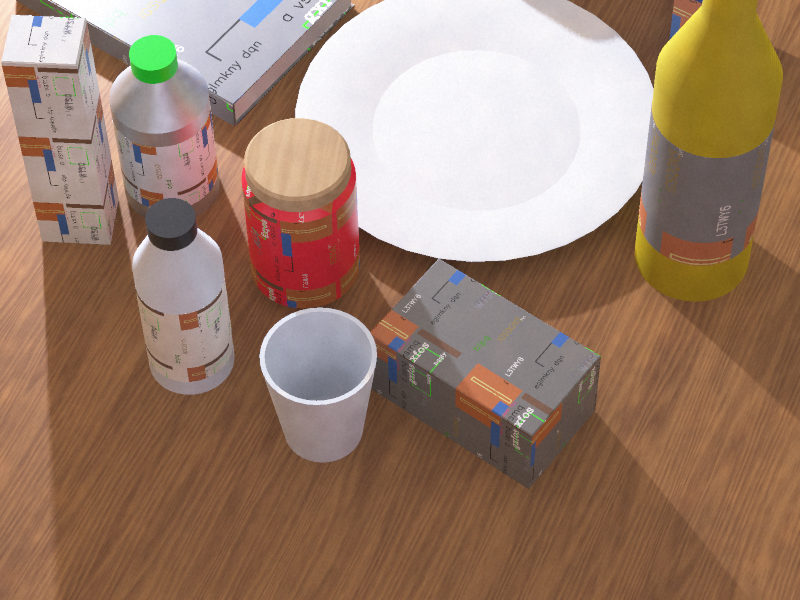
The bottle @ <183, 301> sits 1.41 m from the camera.
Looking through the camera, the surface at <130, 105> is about 1.50 m away.
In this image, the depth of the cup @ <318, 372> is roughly 1.47 m.
